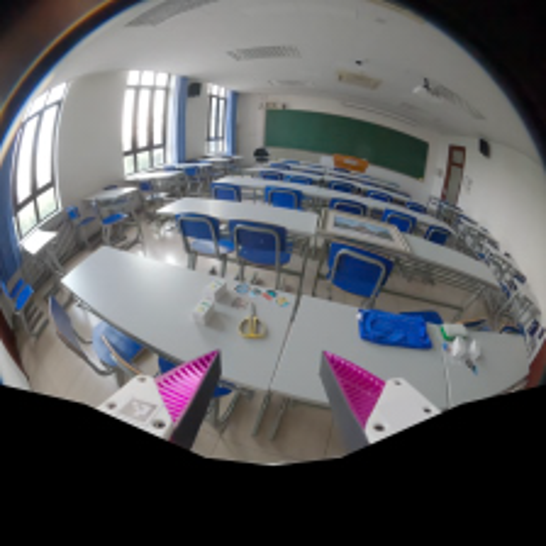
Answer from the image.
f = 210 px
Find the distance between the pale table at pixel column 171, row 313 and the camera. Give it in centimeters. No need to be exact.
68 centimeters
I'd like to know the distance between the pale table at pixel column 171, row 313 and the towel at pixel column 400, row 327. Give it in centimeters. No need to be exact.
83 centimeters
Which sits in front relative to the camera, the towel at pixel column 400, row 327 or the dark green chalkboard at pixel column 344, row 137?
the towel
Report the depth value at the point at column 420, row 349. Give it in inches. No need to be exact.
23 inches
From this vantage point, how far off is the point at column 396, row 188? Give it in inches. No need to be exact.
141 inches
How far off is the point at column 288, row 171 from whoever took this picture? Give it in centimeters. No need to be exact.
313 centimeters
